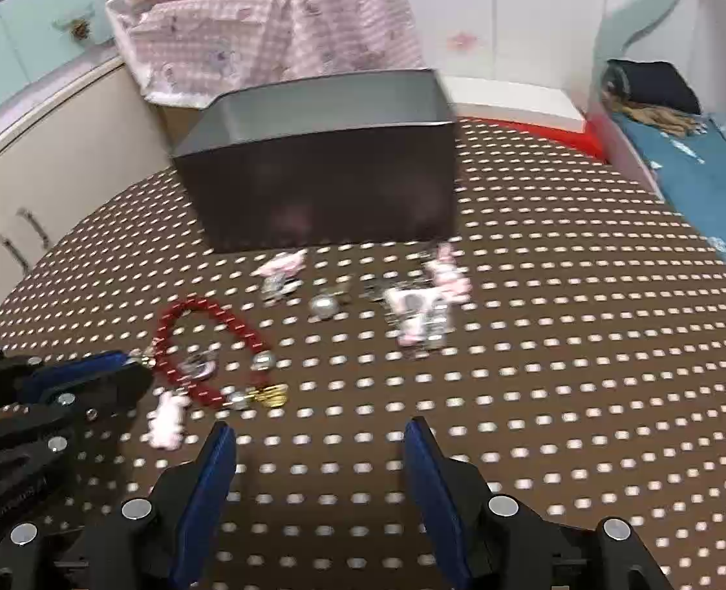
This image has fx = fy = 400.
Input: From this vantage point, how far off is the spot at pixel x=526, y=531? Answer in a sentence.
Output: From where the picture was taken, the spot at pixel x=526, y=531 is about 6 cm away.
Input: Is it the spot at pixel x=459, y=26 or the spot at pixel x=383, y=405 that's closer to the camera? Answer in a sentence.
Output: From the camera's viewpoint, the closer of the spot at pixel x=459, y=26 and the spot at pixel x=383, y=405 is the spot at pixel x=383, y=405.
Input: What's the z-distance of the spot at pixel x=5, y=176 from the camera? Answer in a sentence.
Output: The z-distance from the camera to the spot at pixel x=5, y=176 is 49 cm.
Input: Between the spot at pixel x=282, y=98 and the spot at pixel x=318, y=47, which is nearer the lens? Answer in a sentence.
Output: Looking at the spot at pixel x=318, y=47 and the spot at pixel x=282, y=98, what sits nearer the lens is the spot at pixel x=282, y=98.
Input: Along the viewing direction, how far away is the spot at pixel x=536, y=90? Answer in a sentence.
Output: Judging by eye, the spot at pixel x=536, y=90 is 121 cm from the camera.
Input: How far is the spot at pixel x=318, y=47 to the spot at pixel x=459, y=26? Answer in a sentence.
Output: The Euclidean distance from the spot at pixel x=318, y=47 to the spot at pixel x=459, y=26 measures 81 cm.
